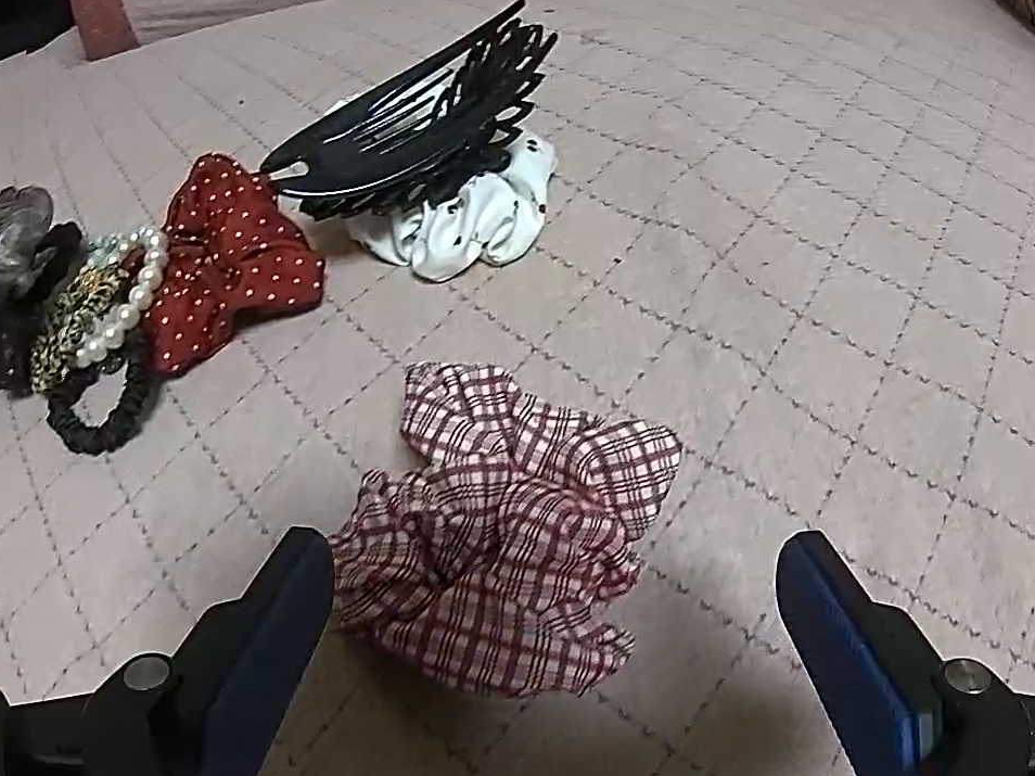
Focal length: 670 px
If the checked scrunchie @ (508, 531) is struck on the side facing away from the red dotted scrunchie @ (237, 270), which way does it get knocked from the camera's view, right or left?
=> left
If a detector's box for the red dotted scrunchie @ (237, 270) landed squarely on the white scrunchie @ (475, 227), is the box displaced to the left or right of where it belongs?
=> right
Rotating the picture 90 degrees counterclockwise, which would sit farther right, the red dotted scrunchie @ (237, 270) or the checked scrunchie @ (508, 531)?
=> the checked scrunchie
